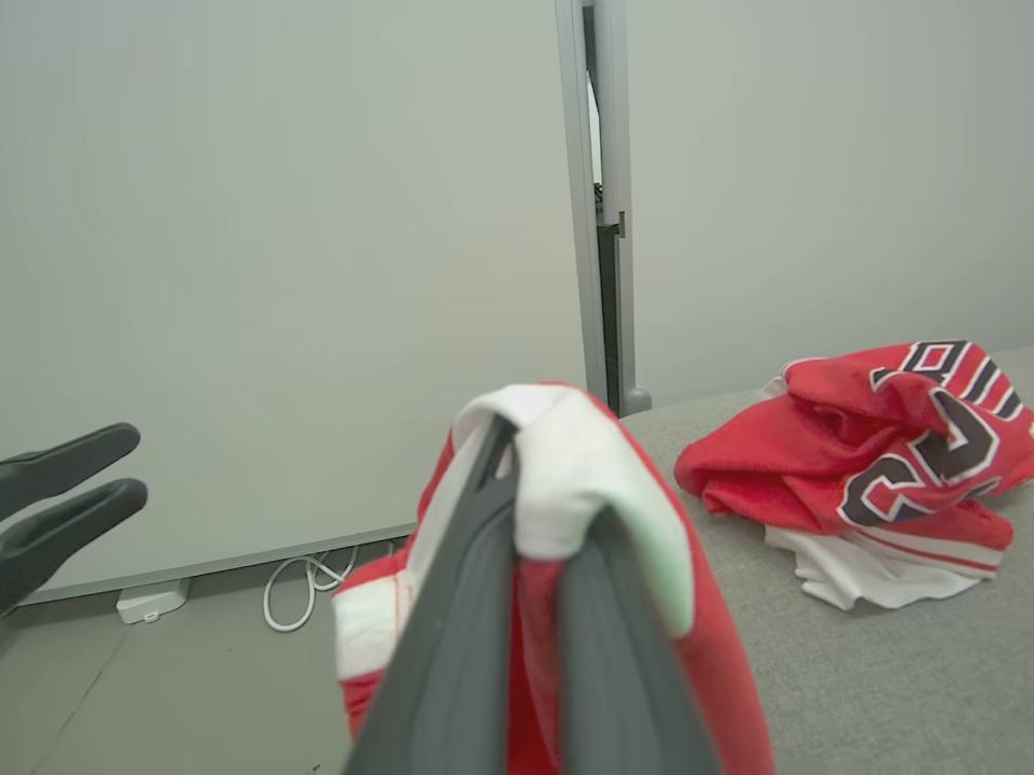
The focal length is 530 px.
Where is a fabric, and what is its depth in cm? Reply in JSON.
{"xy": [895, 432], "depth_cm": 26.0}
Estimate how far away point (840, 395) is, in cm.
27.6
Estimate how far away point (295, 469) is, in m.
0.757
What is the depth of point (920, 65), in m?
0.655
